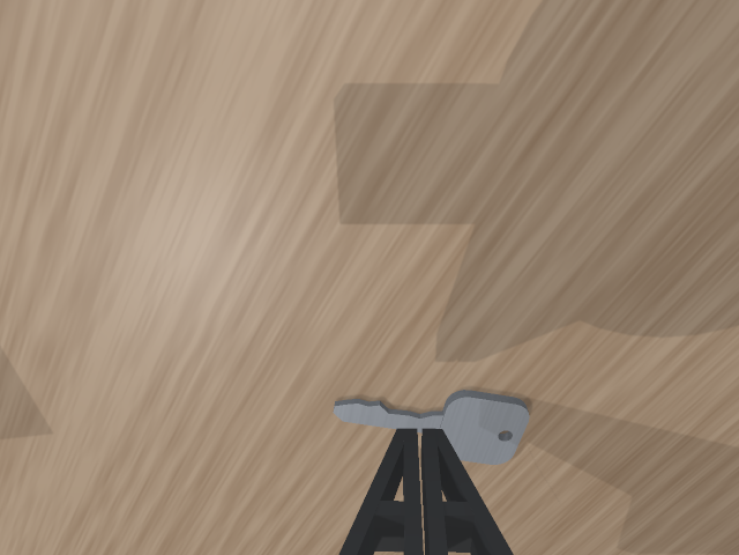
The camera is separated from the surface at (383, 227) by 116 millimeters.
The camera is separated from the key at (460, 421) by 139 millimeters.
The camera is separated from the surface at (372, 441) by 148 millimeters.
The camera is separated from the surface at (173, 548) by 173 millimeters.
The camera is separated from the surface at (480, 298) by 124 millimeters.
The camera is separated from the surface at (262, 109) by 105 millimeters.
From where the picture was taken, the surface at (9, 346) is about 135 millimeters away.
